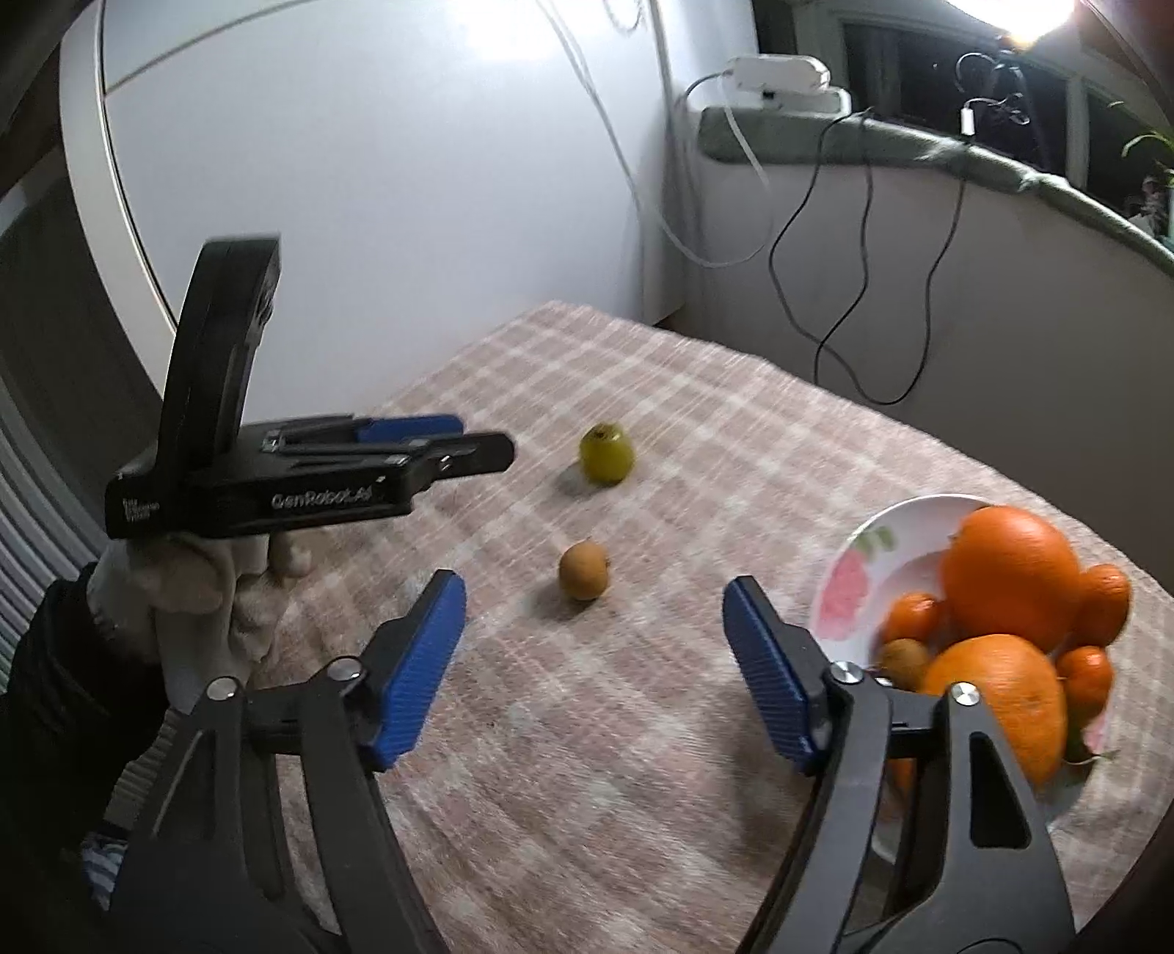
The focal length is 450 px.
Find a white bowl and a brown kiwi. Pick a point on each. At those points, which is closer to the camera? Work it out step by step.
White bowl: pixel (864, 556), depth ≈ 17.0 cm
Brown kiwi: pixel (585, 569), depth ≈ 20.3 cm
Compare the depths: 17.0 < 20.3
Closer: white bowl
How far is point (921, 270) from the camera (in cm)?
37.2
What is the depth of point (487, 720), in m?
0.172
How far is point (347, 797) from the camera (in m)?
0.042
